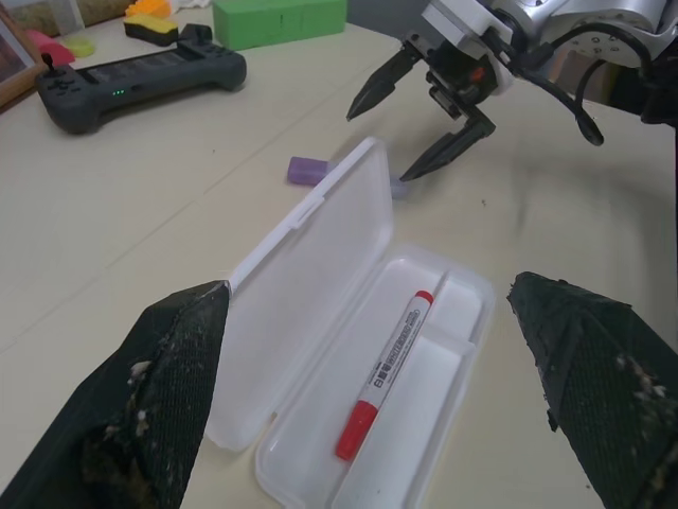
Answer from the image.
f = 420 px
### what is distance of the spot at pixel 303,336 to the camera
10.0 inches

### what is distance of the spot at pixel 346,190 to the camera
10.0 inches

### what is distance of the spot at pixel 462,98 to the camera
12.5 inches

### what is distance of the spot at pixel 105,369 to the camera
2.5 inches

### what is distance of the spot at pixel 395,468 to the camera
9.0 inches

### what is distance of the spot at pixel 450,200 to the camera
15.1 inches

